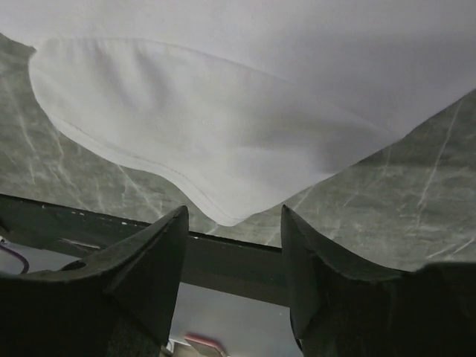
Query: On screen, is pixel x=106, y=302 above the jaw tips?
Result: No.
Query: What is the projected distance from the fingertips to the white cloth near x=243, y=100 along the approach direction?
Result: 1.7 in more.
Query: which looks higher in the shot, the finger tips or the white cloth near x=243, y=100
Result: The white cloth near x=243, y=100 is higher in the shot.
